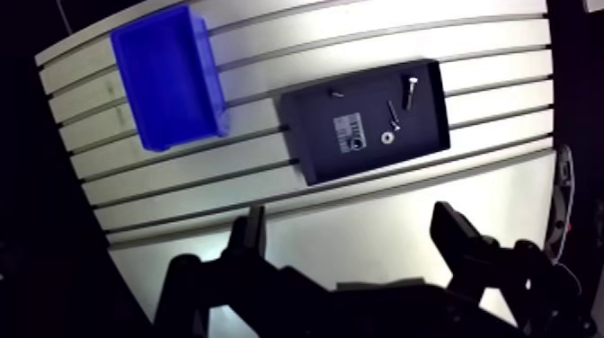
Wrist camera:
farther from camera: the pale label near (347, 127) than the surface at (136, 69)?
(1) No
(2) Yes
=> 2
What distance is the black tray near (309, 135) from the camera at?
(1) 29.2 cm
(2) 18.6 cm
(3) 46.0 cm
=> 3
How much deeper does the counter near (404, 225) sit in the image than the smaller screw near (393, 112)?
(1) 4.8 cm
(2) 7.0 cm
=> 2
Where along the depth axis is the blue bin near (162, 80), counting from the camera?
(1) 83.7 cm
(2) 43.3 cm
(3) 161.8 cm
=> 2
Could you estimate how far the surface at (308, 167) is from the camera?
(1) 45.5 cm
(2) 91.1 cm
=> 1
Is the surface at (566, 48) set back farther from the camera than the surface at (253, 181)?
(1) No
(2) Yes
=> 2
What depth would a depth sensor at the camera report for the washer near (386, 137)?
(1) 23.5 cm
(2) 90.8 cm
(3) 46.2 cm
=> 3
Could you estimate how far the surface at (542, 55) is from the camera?
(1) 18.9 cm
(2) 41.1 cm
(3) 89.5 cm
(4) 194.9 cm
=> 2
